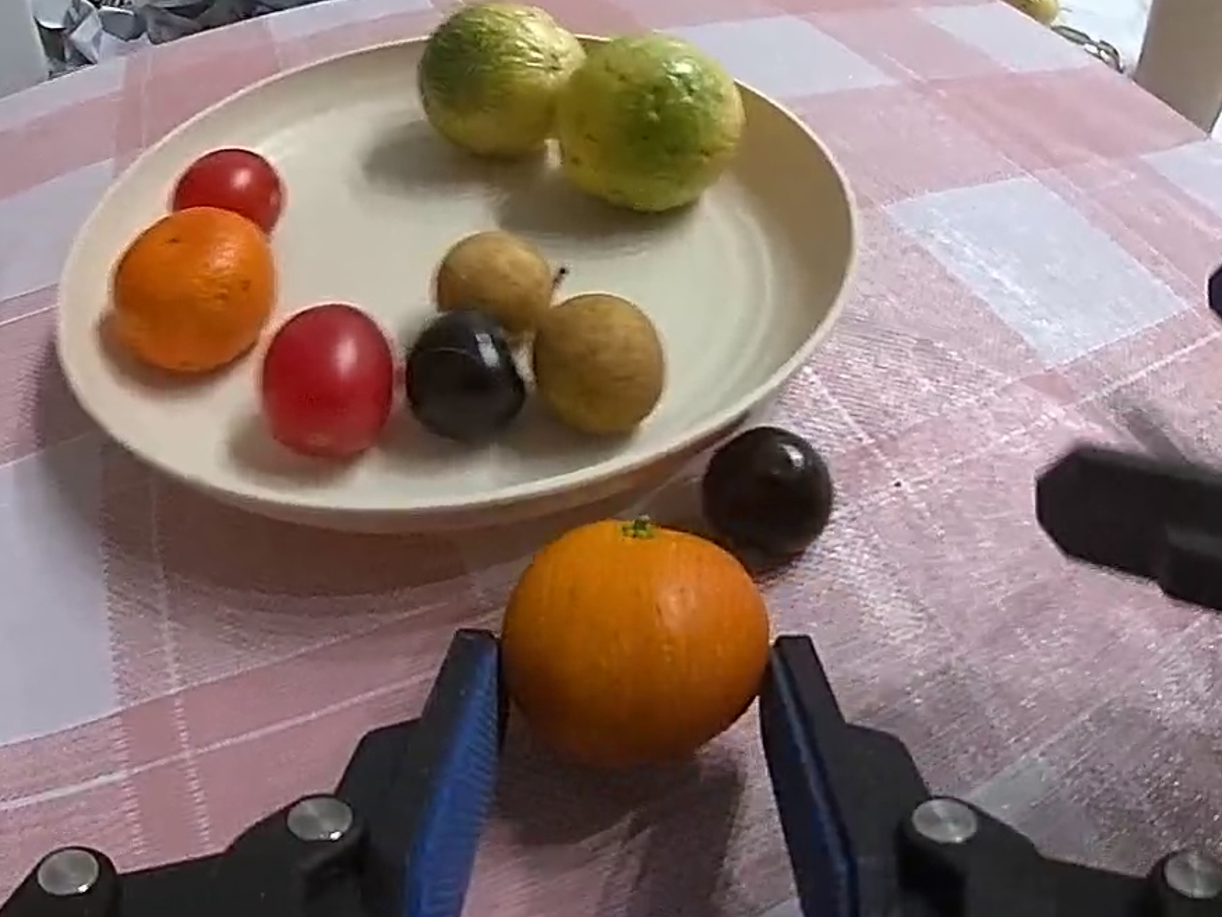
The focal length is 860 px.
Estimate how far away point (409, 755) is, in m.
0.09
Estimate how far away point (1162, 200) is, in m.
0.30
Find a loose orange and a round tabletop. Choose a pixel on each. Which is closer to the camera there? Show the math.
Loose orange: pixel (636, 642), depth ≈ 12.0 cm
Round tabletop: pixel (1006, 286), depth ≈ 25.2 cm
Comparison: 12.0 < 25.2
Answer: loose orange
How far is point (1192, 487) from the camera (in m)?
0.11
